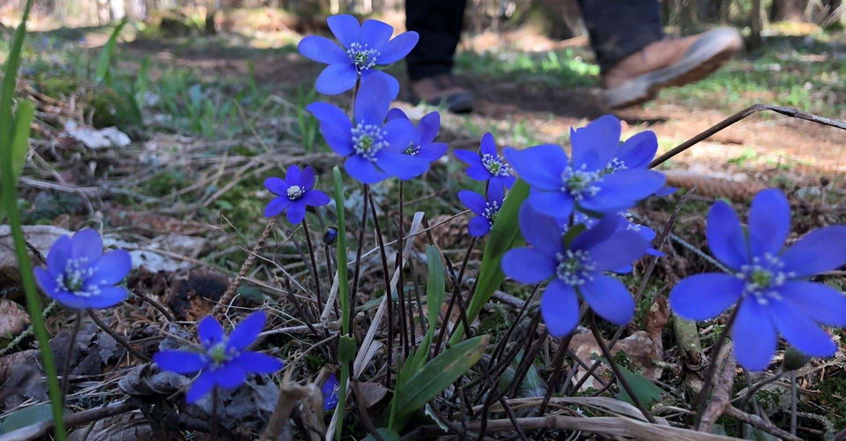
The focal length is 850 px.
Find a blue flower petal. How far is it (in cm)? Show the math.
Position in the image: (753, 335)
Opposite edges: (750, 296), (756, 369)
Apparent span = sqrt((756 - 750)^2 + (369 - 296)^2) = 73 px
True span: about 1.3 cm
Depth = focal length * true span / apparent span = 850 * 1.3 / 73 = 15.1 cm
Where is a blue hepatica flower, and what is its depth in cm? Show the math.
Position in the image: (585, 172)
Opposite edges: (518, 174), (661, 174)
Apparent span = 661 - 518 = 143 px
True span: about 2.6 cm
Depth = focal length * true span / apparent span = 850 * 2.6 / 143 = 15.5 cm
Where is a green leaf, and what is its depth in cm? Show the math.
Position in the image: (495, 253)
Opposite edges: (455, 343), (523, 183)
Apparent span = sqrt((523 - 455)^2 + (343 - 183)^2) = 174 px
True span: about 3.6 cm
Depth = focal length * true span / apparent span = 850 * 3.6 / 174 = 17.6 cm
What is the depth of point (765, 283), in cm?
14.8
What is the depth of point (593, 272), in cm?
15.6
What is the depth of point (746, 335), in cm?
14.6
